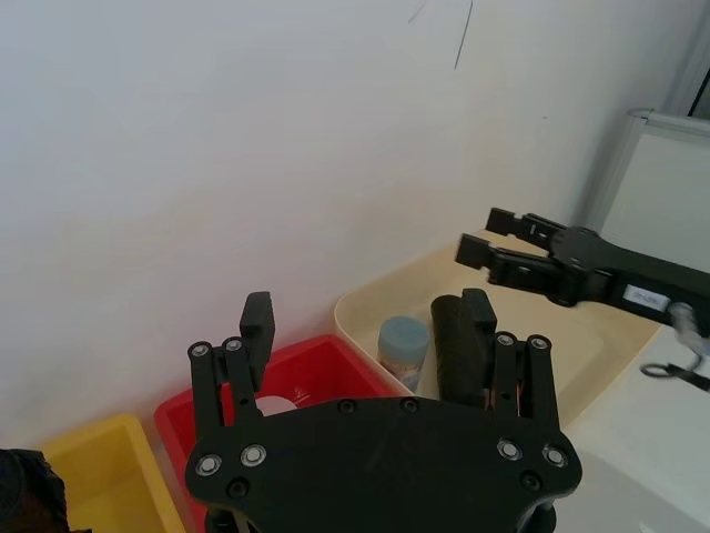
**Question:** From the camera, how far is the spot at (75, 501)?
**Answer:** 35.0 centimetres

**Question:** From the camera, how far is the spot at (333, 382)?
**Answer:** 45.4 centimetres

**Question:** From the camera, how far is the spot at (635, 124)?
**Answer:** 70.1 centimetres

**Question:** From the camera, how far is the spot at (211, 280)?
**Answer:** 37.0 centimetres

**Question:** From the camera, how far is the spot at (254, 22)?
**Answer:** 29.4 centimetres

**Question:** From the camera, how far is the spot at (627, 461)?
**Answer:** 43.0 centimetres

